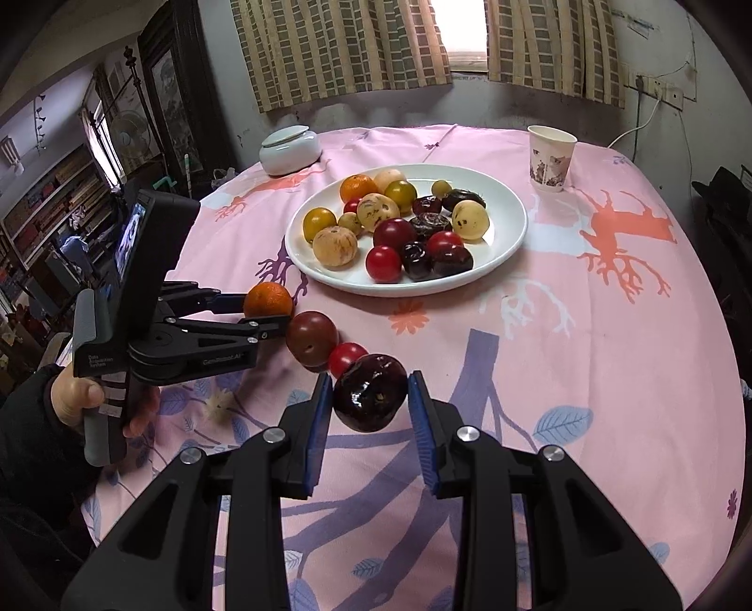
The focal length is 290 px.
If I'm looking through this camera, how far away is the dark cherry located at [372, 389]?
a: 223 mm
b: 30 mm
c: 59 mm
d: 114 mm
d
Which object, the red tomato located at [382, 259] or the white oval plate located at [507, 215], has more distance to the camera?
a: the red tomato
b: the white oval plate
b
Please work out how wide the dark cherry located at [372, 389] is.
a: 18 mm
b: 8 mm
c: 12 mm
d: 28 mm
d
